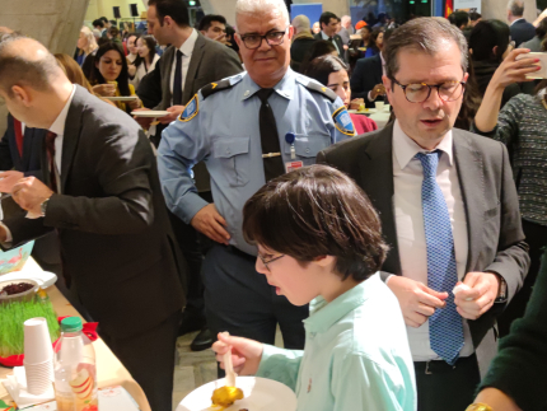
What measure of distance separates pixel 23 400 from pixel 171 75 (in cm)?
342

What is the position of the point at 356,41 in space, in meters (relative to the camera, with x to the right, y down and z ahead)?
(1.35, -2.66, 10.95)

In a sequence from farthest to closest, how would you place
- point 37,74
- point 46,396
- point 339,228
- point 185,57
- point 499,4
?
1. point 499,4
2. point 185,57
3. point 37,74
4. point 46,396
5. point 339,228

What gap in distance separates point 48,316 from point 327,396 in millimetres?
867

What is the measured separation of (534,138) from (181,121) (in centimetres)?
134

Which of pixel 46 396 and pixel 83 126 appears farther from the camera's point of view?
pixel 83 126

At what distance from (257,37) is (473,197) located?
3.20ft

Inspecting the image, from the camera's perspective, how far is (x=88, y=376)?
4.94 ft

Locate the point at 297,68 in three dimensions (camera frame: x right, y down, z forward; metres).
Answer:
(0.19, -1.10, 5.44)

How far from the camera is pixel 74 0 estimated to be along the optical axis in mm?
3852

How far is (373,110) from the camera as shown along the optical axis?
19.4 feet

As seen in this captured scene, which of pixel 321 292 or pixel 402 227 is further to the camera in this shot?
pixel 402 227

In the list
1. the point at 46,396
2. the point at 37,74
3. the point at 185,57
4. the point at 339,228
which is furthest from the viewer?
the point at 185,57

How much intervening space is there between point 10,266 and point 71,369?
0.86 m

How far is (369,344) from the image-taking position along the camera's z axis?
4.15 ft

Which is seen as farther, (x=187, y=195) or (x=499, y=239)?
(x=187, y=195)

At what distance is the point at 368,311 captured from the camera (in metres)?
1.32

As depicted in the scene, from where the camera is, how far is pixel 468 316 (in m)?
1.64

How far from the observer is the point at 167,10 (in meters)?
4.52

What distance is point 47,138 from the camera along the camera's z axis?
243 centimetres

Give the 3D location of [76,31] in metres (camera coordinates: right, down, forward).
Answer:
(-1.15, -1.02, 3.96)

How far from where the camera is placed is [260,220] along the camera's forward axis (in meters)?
1.33

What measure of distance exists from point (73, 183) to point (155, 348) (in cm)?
64
